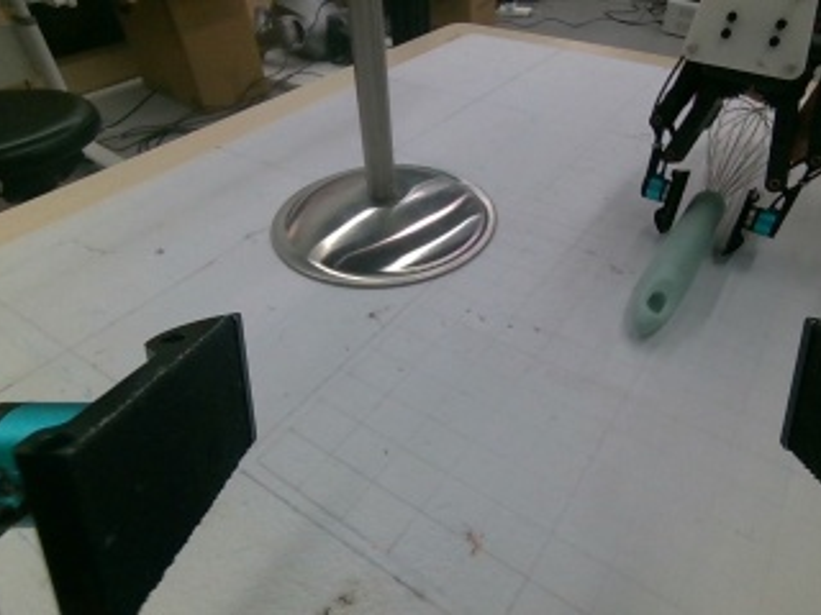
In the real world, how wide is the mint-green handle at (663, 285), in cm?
2.2 cm
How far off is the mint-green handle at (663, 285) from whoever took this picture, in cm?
29.1 cm
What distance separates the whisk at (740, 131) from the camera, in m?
0.481 m
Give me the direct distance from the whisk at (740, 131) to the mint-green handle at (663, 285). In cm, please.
27.3 cm
